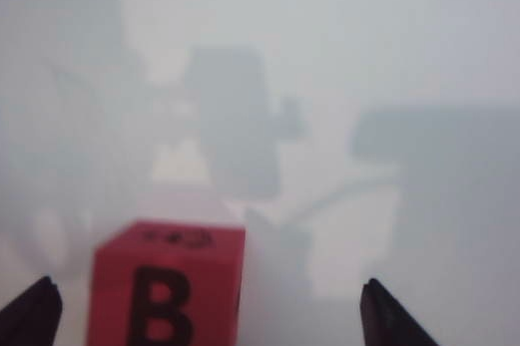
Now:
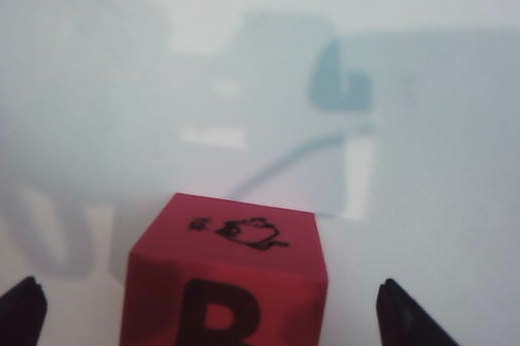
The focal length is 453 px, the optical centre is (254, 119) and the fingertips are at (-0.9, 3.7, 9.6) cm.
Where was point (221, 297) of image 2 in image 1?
[162, 277]
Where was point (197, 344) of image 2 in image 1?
[144, 315]
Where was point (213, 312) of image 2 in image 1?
[157, 289]
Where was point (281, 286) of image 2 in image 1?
[204, 266]
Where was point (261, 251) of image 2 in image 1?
[195, 248]
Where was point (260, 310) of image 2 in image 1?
[189, 286]
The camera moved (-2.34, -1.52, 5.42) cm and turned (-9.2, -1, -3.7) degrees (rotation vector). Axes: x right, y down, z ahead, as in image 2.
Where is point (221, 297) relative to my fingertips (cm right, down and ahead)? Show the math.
Same point in image 1: (162, 277)
Lens distortion: small
With the camera's turn undone = (162, 277) rotated by (9.2, 1, 3.7) degrees = (166, 193)
Disparity in y = 193 - 297 = -104 px
Pixels from centre = 193 - 119 = 74 px
Depth = (focal length · move down - pixels from centre · move ahead) / disparity = (453 · (-1.52) - 74 · 5.42) / (-104) = (-688.56 - 401.08) / (-104) = -1089.64 / (-104) = 10.5 cm
Right of the camera = (x - centre x) · depth / focal length = (221 - 254) · 10.5 / 453 = -0.8 cm
Down from the camera = (y - centre y) · depth / focal length = (297 - 119) · 10.5 / 453 = 4.1 cm
Offset = (right, down, depth) - fingertips = (-0.8, 4.1, 10.5) - (-0.9, 3.7, 9.6) = (0.1, 0.4, 0.9) cm
If I closed now, would that point be between the fingertips? maybe
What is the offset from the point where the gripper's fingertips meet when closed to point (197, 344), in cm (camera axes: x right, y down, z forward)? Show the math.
Same point in image 1: (144, 315)
Lens distortion: small
With the camera's turn undone = (144, 315) rotated by (9.2, 1, 3.7) degrees = (148, 226)
Disparity in y = 226 - 344 = -118 px
Pixels from centre = 226 - 119 = 107 px
Depth = (focal length · move down - pixels from centre · move ahead) / disparity = (453 · (-1.52) - 107 · 5.42) / (-118) = (-688.56 - 579.94) / (-118) = -1268.5 / (-118) = 10.8 cm
Right of the camera = (x - centre x) · depth / focal length = (197 - 254) · 10.8 / 453 = -1.4 cm
Down from the camera = (y - centre y) · depth / focal length = (344 - 119) · 10.8 / 453 = 5.4 cm
Offset = (right, down, depth) - fingertips = (-1.4, 5.4, 10.8) - (-0.9, 3.7, 9.6) = (-0.5, 1.7, 1.2) cm
If I closed now, would that point be between the fingertips? no
